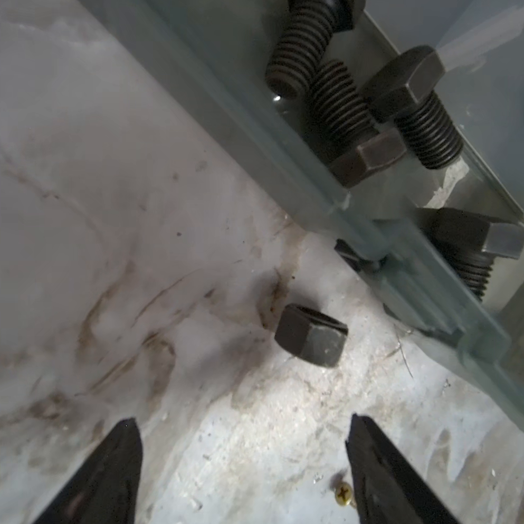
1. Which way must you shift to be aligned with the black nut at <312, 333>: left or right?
Right.
